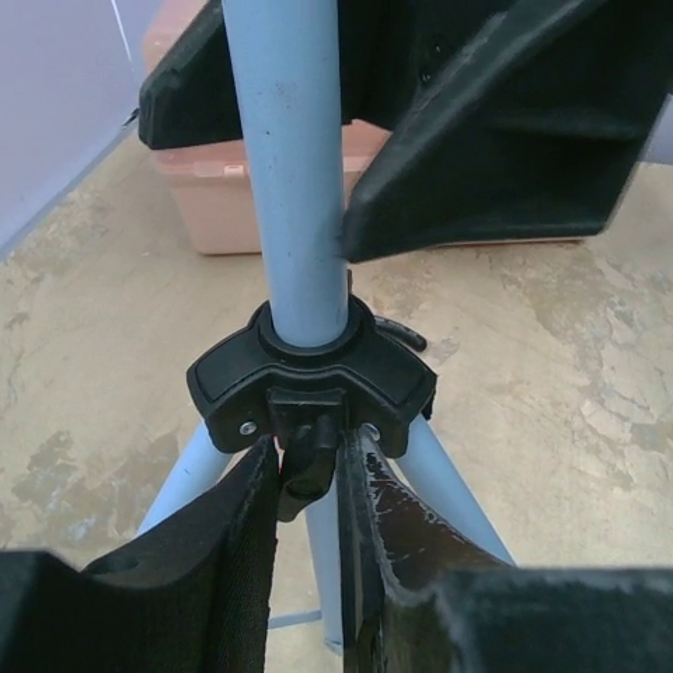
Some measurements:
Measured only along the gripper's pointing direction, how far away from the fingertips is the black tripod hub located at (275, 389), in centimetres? 0.7
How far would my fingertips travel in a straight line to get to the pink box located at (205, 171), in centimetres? 41.2
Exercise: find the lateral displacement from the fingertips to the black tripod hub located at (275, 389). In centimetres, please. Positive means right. -1.0
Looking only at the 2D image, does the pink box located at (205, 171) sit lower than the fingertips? no
